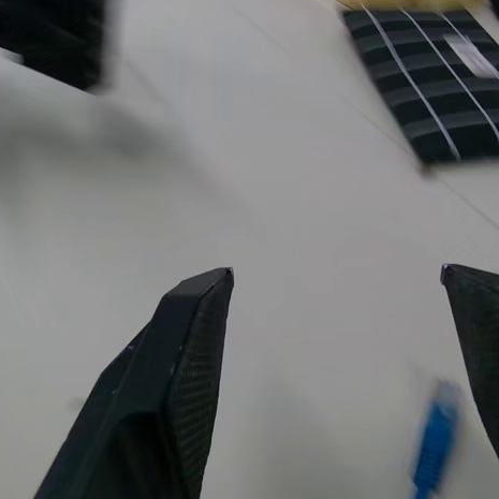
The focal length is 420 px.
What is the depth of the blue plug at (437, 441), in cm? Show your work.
Real size ≈ 1.2 cm
Endpoints: (421, 437), (452, 445)
Apparent size = sqrt((452 - 421)^2 + (445 - 437)^2) = 32 px
Depth = focal length * real size / apparent size = 420 * 1.2 / 32 = 15.8 cm
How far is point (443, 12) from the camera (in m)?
0.404
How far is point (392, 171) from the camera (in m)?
0.276
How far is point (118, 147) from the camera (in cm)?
26.7
